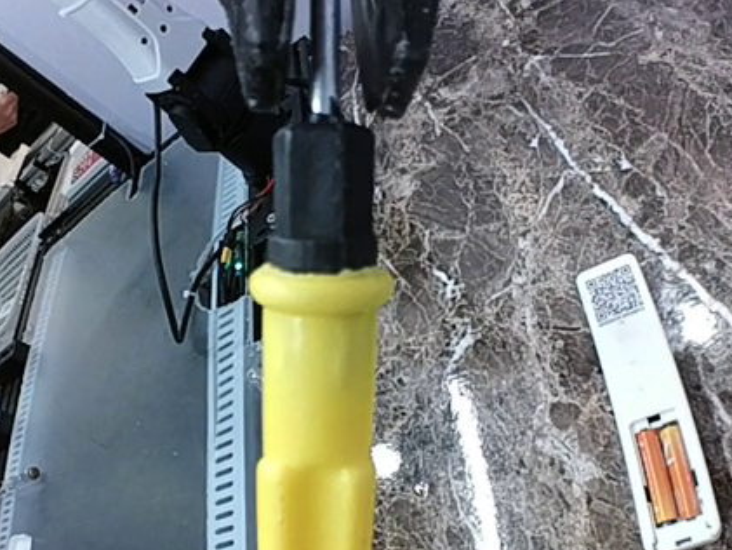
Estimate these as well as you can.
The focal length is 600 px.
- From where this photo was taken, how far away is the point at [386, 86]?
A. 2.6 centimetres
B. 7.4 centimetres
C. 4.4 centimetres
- B
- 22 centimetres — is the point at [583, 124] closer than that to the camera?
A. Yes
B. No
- B
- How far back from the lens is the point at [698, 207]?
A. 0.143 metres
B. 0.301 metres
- B
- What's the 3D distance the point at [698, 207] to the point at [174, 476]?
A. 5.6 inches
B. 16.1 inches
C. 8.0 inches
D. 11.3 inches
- B
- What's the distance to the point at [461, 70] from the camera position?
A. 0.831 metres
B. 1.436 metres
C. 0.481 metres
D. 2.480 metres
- C
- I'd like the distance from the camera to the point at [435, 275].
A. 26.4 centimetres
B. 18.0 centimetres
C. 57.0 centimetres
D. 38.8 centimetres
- D
